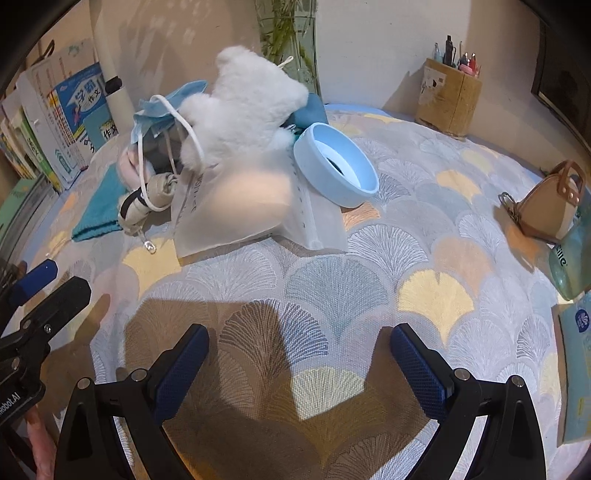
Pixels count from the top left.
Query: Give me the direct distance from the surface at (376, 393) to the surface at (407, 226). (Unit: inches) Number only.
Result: 4.5
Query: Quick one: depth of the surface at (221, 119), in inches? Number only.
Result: 4.3
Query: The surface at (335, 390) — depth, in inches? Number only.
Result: 3.8
